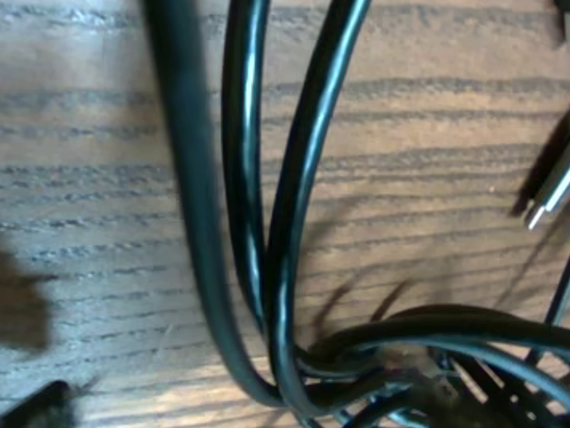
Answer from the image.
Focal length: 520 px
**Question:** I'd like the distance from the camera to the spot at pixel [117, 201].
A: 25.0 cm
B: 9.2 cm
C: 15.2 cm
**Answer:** B: 9.2 cm

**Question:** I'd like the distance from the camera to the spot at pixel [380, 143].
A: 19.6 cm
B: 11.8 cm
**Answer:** B: 11.8 cm

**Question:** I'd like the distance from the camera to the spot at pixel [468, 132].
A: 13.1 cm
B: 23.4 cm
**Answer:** A: 13.1 cm

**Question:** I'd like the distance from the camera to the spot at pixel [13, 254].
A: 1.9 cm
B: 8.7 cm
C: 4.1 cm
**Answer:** B: 8.7 cm

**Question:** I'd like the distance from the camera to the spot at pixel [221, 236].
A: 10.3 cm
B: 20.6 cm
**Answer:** A: 10.3 cm

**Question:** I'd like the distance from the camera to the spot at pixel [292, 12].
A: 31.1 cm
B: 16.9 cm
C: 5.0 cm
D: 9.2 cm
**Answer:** D: 9.2 cm

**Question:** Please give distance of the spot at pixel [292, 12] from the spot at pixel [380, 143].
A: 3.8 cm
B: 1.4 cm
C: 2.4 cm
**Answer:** A: 3.8 cm

